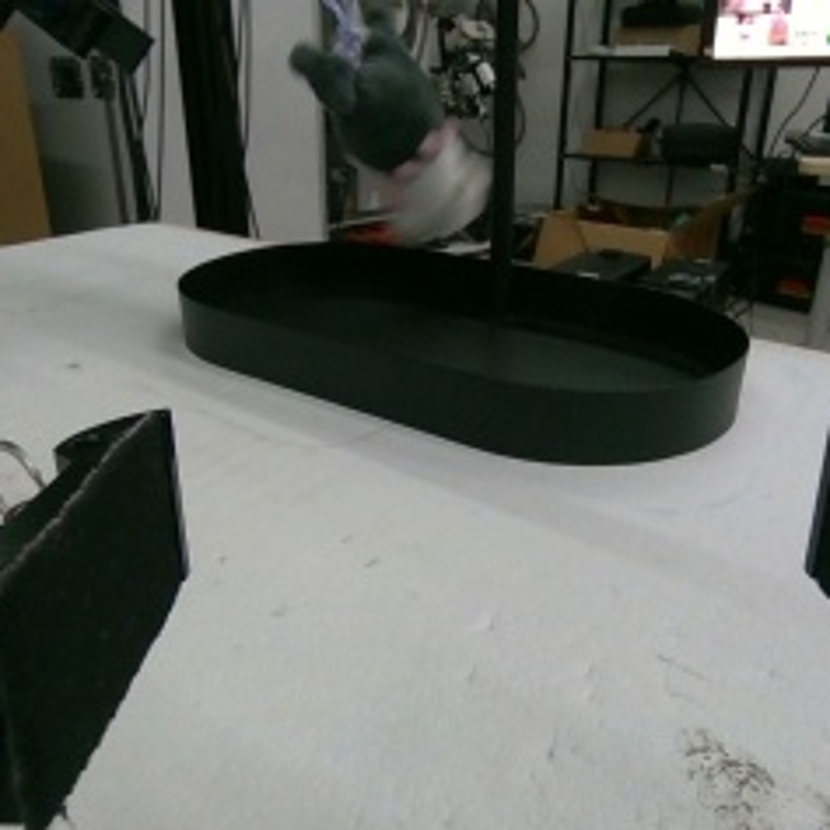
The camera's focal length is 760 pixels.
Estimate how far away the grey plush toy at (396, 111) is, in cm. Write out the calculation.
Physical size ≈ 5.8 cm
Endpoints: (346, 144), (431, 90)
Apparent size = √((431 − 346)² + (144 − 90)²) = 101 px
Distance from the camera = focal length × physical size / apparent size = 760 × 5.8 / 101 = 43.6 cm
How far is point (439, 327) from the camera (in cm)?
42.1
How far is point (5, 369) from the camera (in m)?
0.364
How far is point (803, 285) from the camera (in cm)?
254.1
